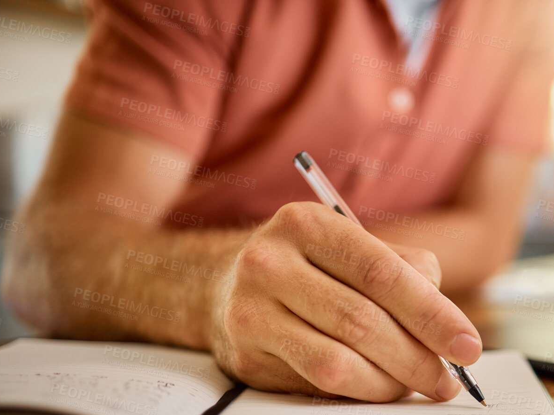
As far as I can tell, the pen seen at column 343, row 210 is 23.2 centimeters from the camera.
In camera coordinates, the spot at pixel column 47, row 304 has a depth of 33.6 centimeters.
The additional distance from the camera to the spot at pixel column 105, row 322, beyond the spot at pixel column 245, row 292, is 9.3 centimeters.
The photo places the spot at pixel column 312, row 265 at a depth of 21.0 centimeters.
